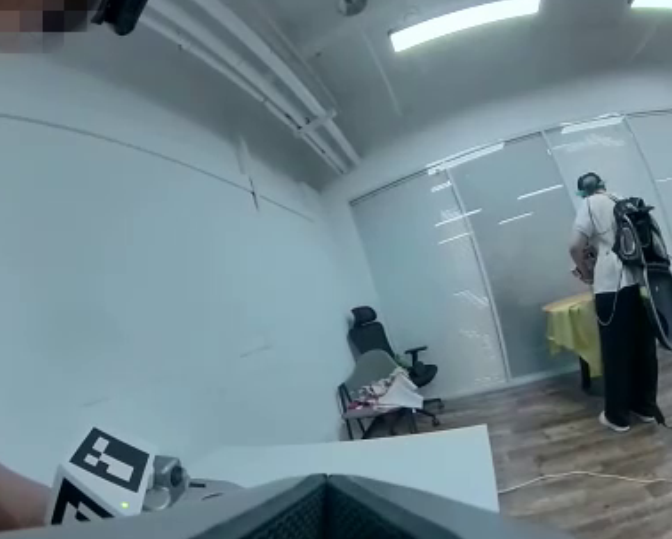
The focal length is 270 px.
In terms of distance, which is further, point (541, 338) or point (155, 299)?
point (541, 338)

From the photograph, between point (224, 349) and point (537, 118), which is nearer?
point (224, 349)

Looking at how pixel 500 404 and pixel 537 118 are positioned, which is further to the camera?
pixel 537 118

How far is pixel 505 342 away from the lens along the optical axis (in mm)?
2179

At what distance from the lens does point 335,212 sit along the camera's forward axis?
292.1 centimetres

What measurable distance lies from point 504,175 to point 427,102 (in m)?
1.093

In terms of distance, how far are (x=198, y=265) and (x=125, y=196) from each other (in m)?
0.433

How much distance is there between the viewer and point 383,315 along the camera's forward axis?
2.671 metres

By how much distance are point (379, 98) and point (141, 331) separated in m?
3.147

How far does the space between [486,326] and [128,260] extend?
8.687 feet

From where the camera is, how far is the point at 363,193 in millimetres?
2835

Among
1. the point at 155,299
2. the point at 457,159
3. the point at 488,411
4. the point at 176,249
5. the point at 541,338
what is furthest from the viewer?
the point at 457,159

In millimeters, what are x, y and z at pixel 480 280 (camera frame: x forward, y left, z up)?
(2342, -1341, -57)

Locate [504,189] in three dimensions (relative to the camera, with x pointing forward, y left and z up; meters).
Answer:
(2.320, -1.545, 0.804)

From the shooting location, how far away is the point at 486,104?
7.978 feet

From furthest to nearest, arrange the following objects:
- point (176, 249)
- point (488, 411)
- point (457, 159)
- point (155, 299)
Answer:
point (457, 159) → point (488, 411) → point (176, 249) → point (155, 299)

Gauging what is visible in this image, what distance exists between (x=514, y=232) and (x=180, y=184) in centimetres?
258.5

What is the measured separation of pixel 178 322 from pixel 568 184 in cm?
314.6

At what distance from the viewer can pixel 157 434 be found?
2.274ft

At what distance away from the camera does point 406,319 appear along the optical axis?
2.582m

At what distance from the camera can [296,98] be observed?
1.873 meters

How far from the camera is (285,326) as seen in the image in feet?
5.235

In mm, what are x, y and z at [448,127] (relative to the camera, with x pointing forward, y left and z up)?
(2566, -1112, 1469)
